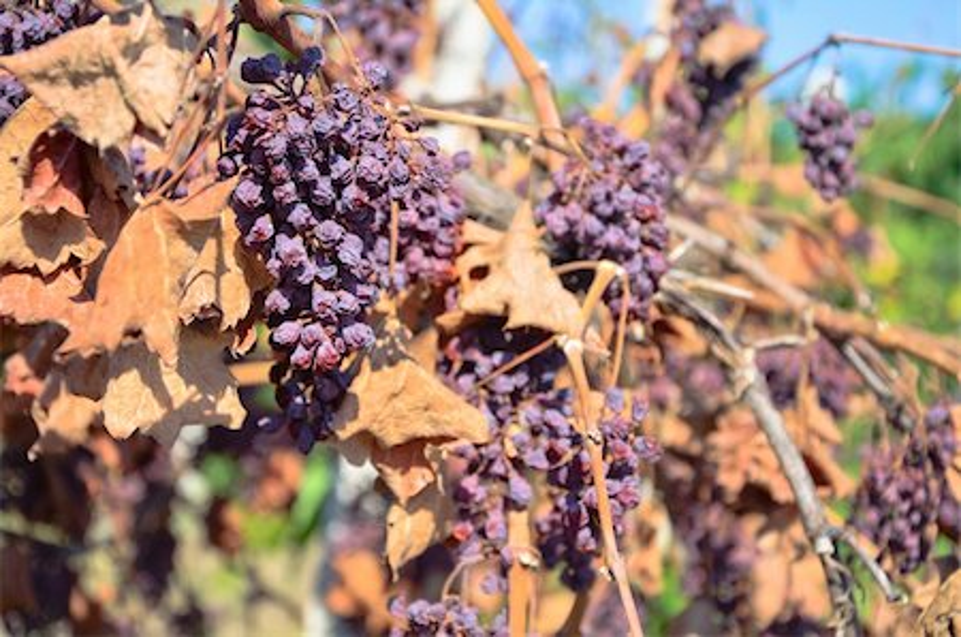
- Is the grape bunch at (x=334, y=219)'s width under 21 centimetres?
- Yes
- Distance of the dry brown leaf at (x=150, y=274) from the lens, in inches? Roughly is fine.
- Somewhere near 38 inches.
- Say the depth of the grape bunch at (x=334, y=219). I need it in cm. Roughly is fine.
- It's 99 centimetres away.
